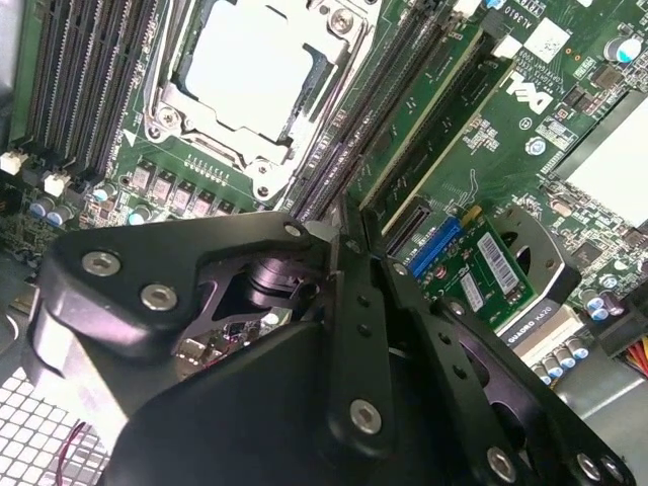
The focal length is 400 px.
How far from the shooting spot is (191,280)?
0.262 ft

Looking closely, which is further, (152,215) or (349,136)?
(152,215)

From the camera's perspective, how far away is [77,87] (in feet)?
0.573

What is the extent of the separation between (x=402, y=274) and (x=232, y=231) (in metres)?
0.059

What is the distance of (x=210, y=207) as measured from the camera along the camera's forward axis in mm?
202

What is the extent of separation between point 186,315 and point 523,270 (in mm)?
118

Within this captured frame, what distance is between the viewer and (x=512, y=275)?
141 millimetres

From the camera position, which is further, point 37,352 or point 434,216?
point 434,216

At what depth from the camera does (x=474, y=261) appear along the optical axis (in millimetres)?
165

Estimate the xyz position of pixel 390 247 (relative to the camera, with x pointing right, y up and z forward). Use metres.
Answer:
(0.034, -0.004, 0.201)

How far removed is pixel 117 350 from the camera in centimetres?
6.9

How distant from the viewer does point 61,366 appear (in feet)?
0.243

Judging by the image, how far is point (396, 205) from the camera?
171 mm

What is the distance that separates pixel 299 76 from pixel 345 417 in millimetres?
136

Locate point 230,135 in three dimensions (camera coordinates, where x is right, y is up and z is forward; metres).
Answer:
(-0.040, 0.046, 0.176)

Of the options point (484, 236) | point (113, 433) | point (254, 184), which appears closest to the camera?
point (113, 433)

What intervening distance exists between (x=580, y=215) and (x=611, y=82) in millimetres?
60
